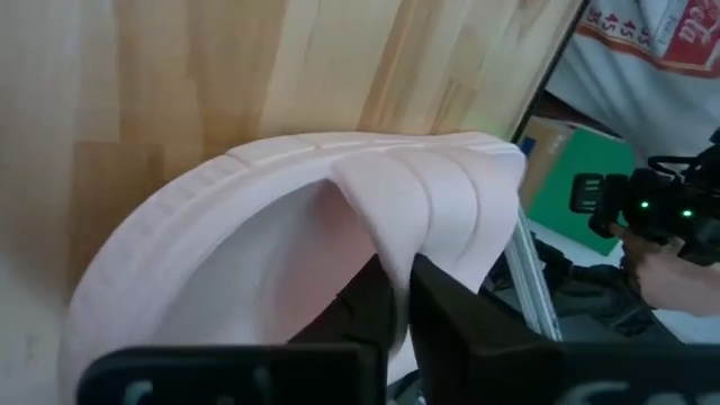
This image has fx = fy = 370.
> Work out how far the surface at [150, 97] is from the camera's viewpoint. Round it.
The camera is separated from the surface at [150, 97] by 0.08 m.
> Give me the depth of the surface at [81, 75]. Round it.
The surface at [81, 75] appears at a camera distance of 0.07 m.
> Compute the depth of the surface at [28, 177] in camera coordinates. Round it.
The surface at [28, 177] has a depth from the camera of 0.08 m.
